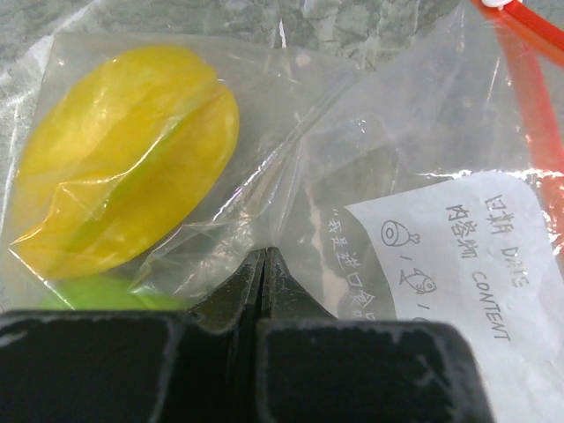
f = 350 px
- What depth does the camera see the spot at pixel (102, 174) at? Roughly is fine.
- approximately 14 cm
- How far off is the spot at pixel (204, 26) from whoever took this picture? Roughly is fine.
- approximately 17 cm
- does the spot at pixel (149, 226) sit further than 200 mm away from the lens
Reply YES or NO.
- NO
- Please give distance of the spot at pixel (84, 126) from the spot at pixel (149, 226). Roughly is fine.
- approximately 5 cm
